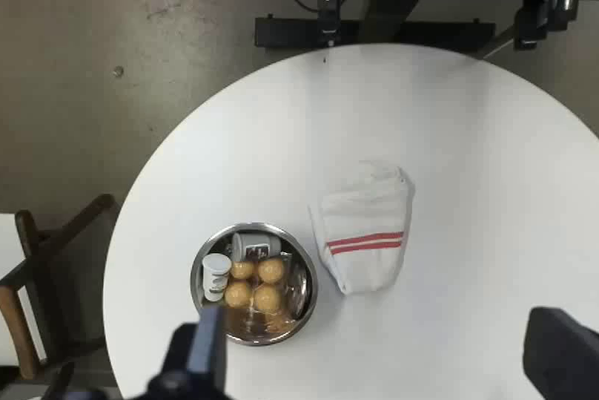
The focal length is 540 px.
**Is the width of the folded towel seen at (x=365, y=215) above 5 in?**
yes

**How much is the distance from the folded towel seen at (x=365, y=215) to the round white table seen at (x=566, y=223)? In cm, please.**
33.3

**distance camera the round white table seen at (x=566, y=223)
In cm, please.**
89.9

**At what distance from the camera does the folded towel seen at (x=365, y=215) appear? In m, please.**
0.892

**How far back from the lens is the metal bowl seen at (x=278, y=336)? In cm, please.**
90.2

